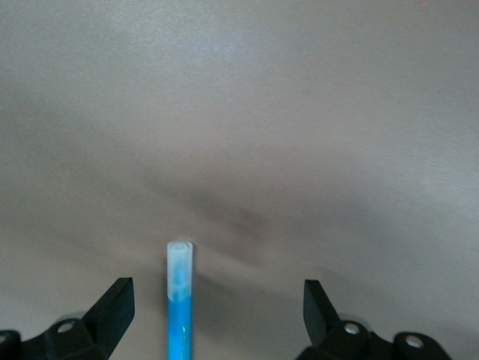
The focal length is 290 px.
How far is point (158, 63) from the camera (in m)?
0.163
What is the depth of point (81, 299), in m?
0.200
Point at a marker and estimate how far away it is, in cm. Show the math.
Pixel: (180, 250)
Endpoints: (168, 300), (191, 300)
Span in the image = 191 − 168 = 23 px
Real span ≈ 1.4 cm
Depth = focal length × real span ÷ span in the image = 290 × 1.4 ÷ 23 = 17.7 cm
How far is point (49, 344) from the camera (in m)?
0.098
